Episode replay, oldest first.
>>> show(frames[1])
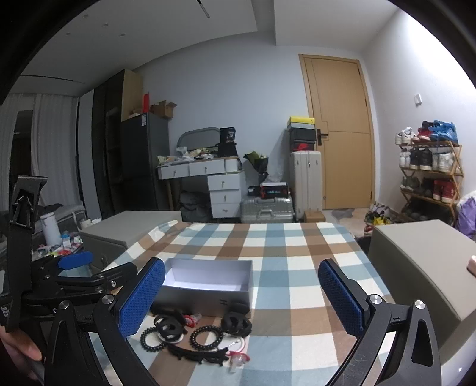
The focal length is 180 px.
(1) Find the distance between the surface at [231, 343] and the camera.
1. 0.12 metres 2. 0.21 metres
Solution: 2
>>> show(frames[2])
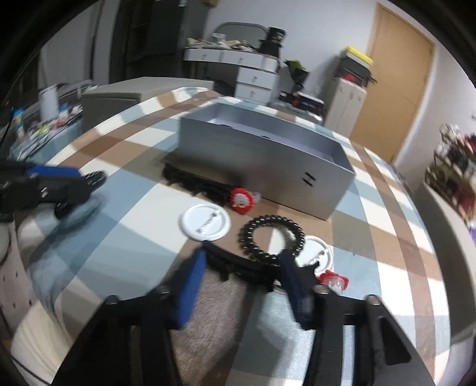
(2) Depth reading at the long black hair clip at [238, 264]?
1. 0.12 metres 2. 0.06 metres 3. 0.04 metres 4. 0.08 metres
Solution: 1
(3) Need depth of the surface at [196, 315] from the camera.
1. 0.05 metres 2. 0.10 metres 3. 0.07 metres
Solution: 2
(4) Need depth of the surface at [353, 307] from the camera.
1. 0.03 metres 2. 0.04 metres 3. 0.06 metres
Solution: 3
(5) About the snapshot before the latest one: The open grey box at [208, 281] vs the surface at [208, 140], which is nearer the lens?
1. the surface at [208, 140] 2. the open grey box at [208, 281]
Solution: 2
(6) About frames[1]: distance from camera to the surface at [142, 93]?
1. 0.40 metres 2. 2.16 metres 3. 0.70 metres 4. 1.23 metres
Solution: 2
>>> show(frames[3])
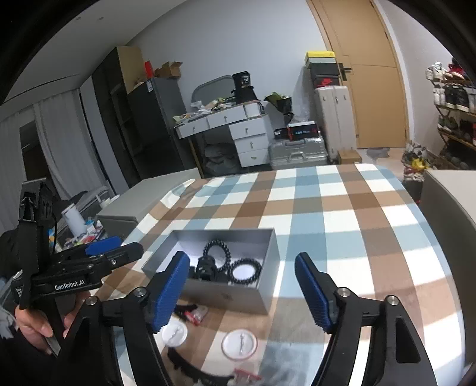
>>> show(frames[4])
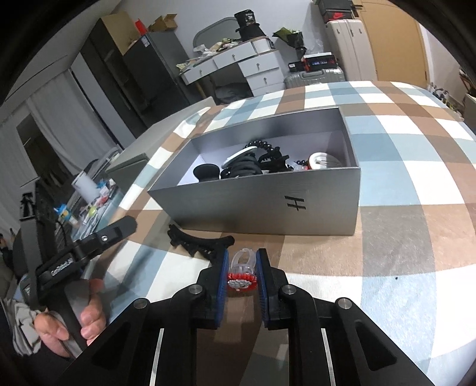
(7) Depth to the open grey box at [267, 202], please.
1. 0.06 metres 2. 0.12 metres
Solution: 2
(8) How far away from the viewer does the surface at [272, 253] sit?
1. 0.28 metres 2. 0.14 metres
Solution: 2
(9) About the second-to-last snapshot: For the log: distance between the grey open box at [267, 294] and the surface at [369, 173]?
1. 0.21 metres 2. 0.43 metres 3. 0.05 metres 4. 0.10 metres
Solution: 2
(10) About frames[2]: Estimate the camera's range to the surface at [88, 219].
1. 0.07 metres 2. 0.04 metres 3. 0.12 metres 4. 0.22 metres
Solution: 3
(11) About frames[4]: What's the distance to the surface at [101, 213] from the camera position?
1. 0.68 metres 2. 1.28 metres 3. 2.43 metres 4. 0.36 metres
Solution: 1
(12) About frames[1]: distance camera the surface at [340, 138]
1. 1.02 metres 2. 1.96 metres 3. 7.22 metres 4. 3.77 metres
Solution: 2
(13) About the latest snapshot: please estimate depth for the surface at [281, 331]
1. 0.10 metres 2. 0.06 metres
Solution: 1
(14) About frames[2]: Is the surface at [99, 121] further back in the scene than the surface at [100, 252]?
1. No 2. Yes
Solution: 2
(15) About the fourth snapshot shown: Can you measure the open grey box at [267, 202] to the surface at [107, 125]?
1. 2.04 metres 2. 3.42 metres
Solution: 2
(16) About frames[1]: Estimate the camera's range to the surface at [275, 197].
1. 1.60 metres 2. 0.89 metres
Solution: 1
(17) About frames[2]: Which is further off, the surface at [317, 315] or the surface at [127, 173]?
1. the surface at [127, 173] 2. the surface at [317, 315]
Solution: 1
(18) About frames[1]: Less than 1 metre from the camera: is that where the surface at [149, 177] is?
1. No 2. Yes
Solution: 1
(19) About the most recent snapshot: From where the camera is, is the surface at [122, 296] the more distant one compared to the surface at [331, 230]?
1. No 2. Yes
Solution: 2
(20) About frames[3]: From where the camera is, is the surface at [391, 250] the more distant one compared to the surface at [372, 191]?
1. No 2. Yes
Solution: 1
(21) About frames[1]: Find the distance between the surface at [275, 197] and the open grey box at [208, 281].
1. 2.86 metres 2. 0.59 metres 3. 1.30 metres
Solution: 3
